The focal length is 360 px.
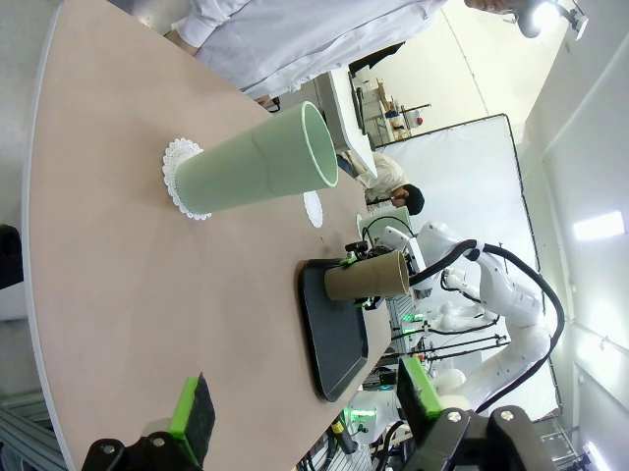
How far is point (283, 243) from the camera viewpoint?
0.59 metres

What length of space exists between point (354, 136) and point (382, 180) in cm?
115.9

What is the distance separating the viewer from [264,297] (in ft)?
1.61

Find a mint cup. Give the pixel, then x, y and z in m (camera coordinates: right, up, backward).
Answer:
(258,165), at (-0.046, 0.071, -0.318)

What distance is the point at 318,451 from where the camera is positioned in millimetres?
830

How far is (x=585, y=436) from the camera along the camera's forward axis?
2.65 m

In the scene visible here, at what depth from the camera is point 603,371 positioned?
2341 millimetres

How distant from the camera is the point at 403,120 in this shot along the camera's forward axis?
4.50 m

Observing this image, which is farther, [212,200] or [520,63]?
[520,63]

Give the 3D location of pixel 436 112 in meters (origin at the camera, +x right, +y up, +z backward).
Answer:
(1.795, 1.829, -4.558)

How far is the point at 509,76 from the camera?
4.20m

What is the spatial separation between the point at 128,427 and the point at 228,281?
216mm

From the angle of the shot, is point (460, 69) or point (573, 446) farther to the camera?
point (460, 69)

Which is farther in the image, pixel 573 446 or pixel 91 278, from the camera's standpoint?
pixel 573 446

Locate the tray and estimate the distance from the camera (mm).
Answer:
(330, 339), 672 mm

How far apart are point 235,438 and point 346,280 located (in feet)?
1.30

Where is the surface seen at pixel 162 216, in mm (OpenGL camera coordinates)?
(-147, 26, -336)

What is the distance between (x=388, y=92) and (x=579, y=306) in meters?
3.79

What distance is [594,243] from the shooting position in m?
2.46
